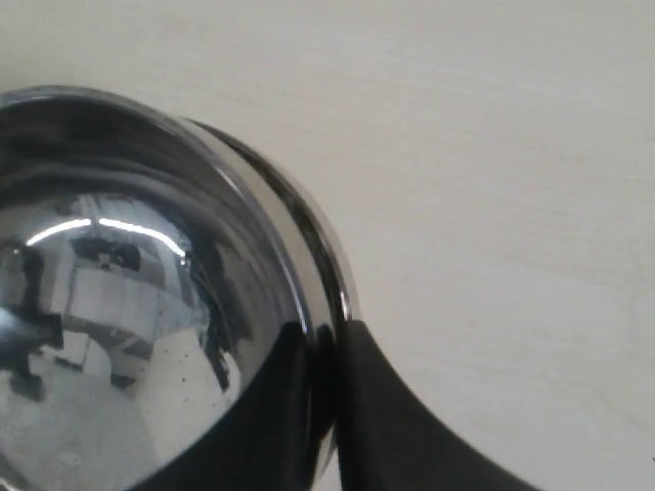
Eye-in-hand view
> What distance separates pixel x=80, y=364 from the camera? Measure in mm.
139 millimetres.
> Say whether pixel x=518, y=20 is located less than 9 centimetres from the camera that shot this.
No.
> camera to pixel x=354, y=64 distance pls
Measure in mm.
198 millimetres.
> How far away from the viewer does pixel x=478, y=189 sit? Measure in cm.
18.7 centimetres.
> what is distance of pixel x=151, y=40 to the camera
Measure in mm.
218 millimetres.
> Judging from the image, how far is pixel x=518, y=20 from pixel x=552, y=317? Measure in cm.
10.8 centimetres.
